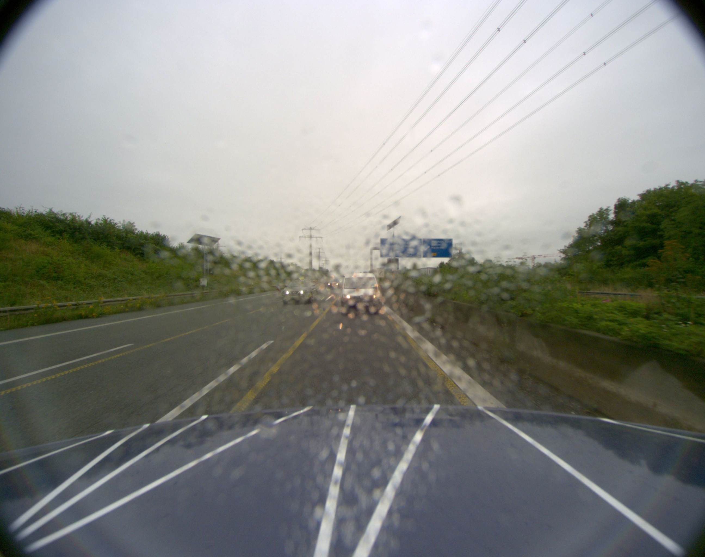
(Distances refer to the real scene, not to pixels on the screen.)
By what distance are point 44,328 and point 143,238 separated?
19331 mm

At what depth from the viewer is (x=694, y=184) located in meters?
24.2

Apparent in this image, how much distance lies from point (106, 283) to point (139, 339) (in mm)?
15259

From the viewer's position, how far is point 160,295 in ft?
57.6

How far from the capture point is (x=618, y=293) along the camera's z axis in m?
19.4

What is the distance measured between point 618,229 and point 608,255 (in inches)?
129

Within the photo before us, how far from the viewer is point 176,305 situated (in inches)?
676

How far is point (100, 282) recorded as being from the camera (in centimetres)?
1741

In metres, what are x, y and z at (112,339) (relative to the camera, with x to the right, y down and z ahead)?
(-7.44, 1.78, 7.63)

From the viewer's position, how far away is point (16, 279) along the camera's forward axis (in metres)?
13.3

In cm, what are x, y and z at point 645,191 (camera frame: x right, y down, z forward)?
(3247, -992, 2755)

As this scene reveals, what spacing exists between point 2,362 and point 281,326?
20.6 feet

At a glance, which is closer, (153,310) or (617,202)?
(153,310)

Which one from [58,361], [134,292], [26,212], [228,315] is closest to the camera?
[58,361]

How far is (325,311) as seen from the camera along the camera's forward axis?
12.5m

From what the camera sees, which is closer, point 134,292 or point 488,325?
point 488,325

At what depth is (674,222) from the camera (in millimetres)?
22307

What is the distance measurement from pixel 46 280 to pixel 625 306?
2505 cm

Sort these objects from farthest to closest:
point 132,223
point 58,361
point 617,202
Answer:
point 617,202, point 132,223, point 58,361

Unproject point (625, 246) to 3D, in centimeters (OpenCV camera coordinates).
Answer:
(3107, -397, 2835)

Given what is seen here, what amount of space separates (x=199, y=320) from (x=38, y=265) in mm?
13193

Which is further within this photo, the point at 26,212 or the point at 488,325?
the point at 26,212

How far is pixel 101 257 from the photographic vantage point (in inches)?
786
